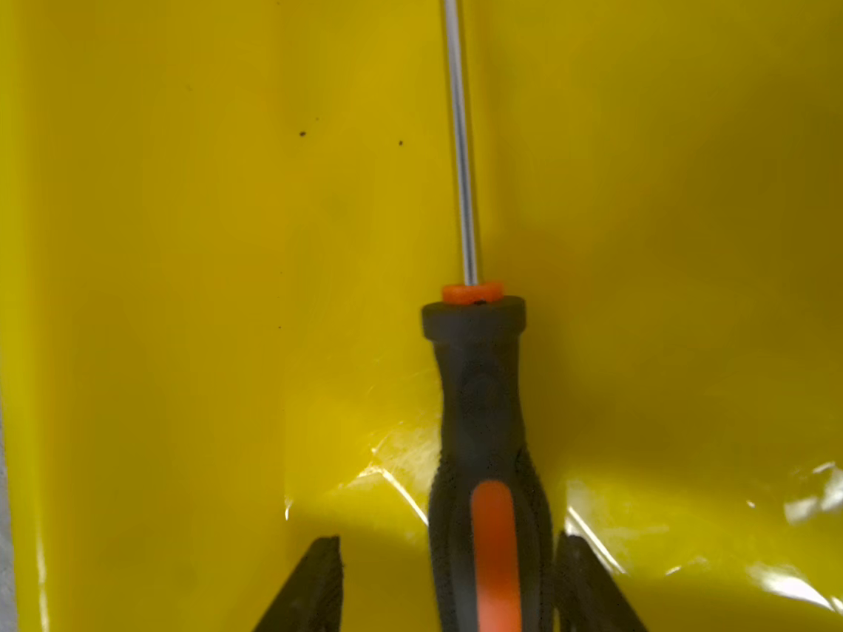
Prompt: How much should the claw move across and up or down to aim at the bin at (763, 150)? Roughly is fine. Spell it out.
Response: seven centimetres right, then six centimetres up

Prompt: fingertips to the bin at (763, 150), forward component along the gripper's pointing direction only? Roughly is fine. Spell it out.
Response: five centimetres

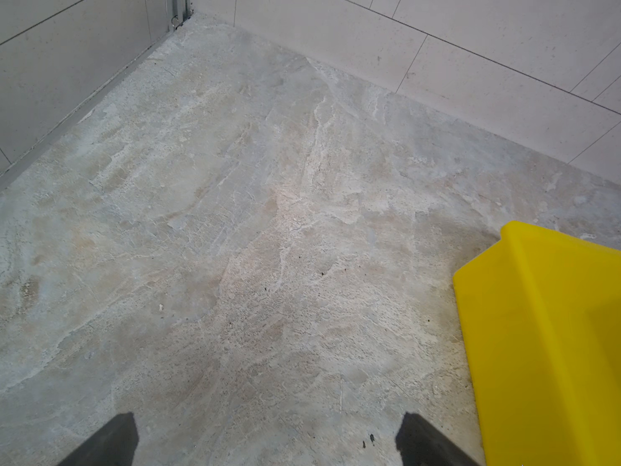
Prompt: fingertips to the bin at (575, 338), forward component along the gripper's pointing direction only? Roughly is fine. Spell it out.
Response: fifteen centimetres

